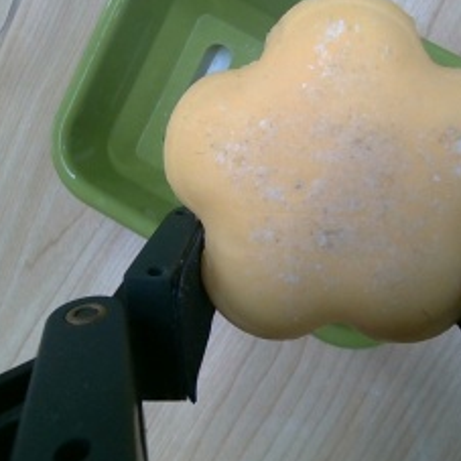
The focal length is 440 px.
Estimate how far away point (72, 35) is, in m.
0.170
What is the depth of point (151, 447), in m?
0.183
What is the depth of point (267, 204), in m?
0.073
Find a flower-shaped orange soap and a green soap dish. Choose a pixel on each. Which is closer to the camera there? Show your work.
Flower-shaped orange soap: pixel (348, 149), depth: about 7.0 cm
Green soap dish: pixel (177, 29), depth: about 14.6 cm
Comparison: 7.0 < 14.6
Closer: flower-shaped orange soap
